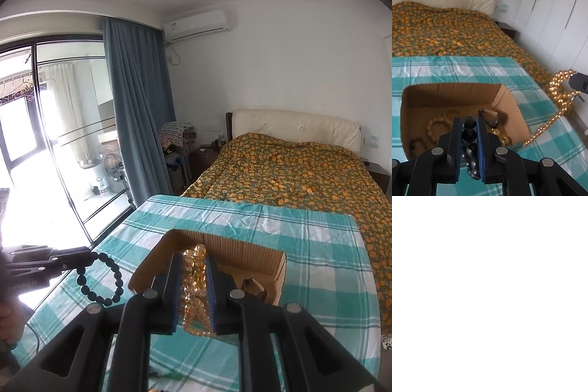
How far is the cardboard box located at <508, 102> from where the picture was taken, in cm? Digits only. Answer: 44.4
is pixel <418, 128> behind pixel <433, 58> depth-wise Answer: No
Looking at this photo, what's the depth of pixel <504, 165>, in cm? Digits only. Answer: 7.6
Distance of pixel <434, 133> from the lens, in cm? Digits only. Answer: 35.8
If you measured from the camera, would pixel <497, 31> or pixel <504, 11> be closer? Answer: pixel <497, 31>
